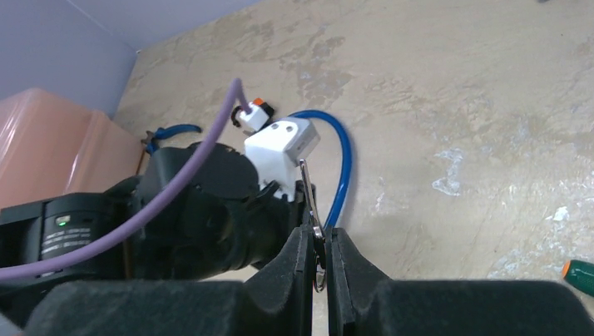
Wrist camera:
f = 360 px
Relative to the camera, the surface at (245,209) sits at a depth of 25.7 centimetres.
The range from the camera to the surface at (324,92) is 55.8 centimetres.
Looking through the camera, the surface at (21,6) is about 77.9 centimetres away.
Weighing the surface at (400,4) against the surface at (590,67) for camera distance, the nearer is the surface at (590,67).
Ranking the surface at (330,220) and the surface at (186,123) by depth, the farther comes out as the surface at (186,123).
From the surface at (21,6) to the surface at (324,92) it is 68.4 centimetres.
